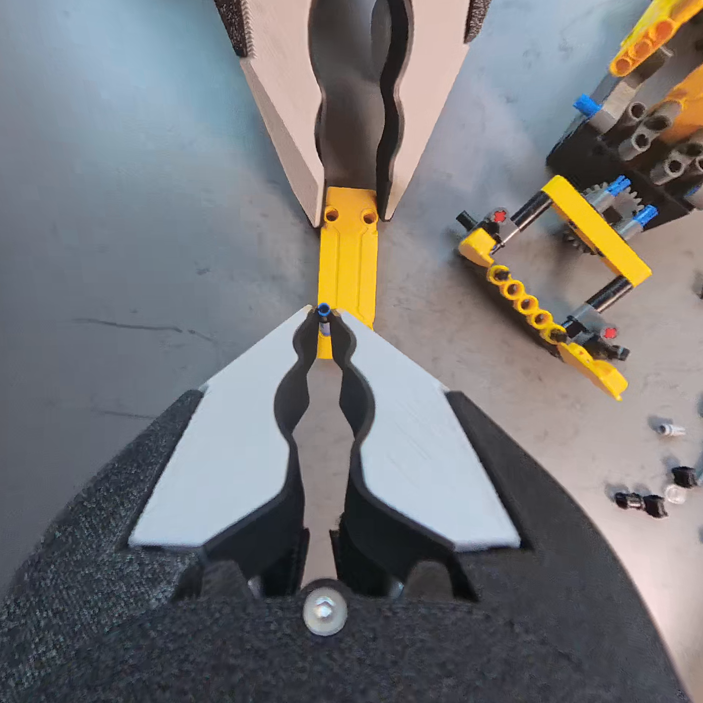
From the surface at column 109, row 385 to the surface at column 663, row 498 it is 24.4 cm.
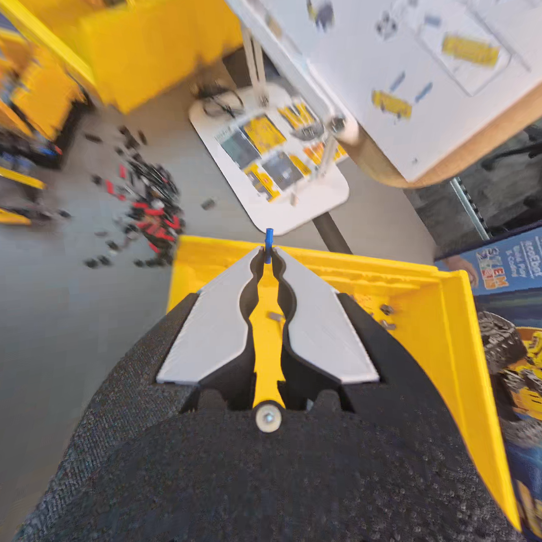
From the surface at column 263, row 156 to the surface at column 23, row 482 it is 42.4 cm.
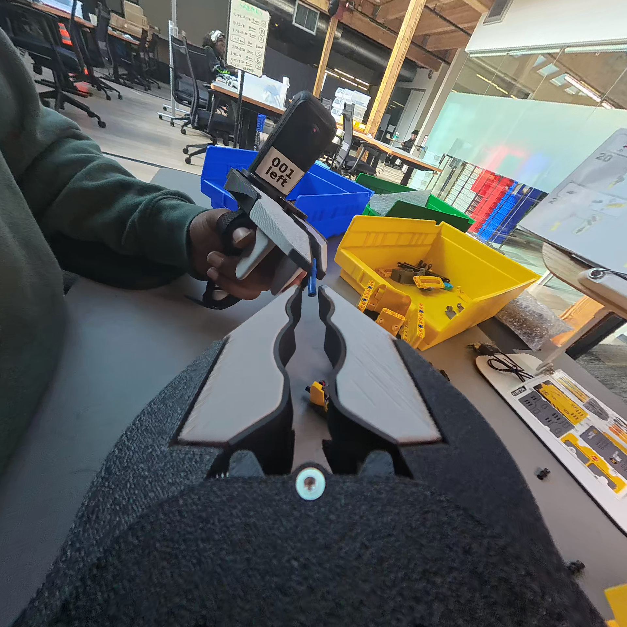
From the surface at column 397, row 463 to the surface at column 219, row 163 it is 55.2 cm.
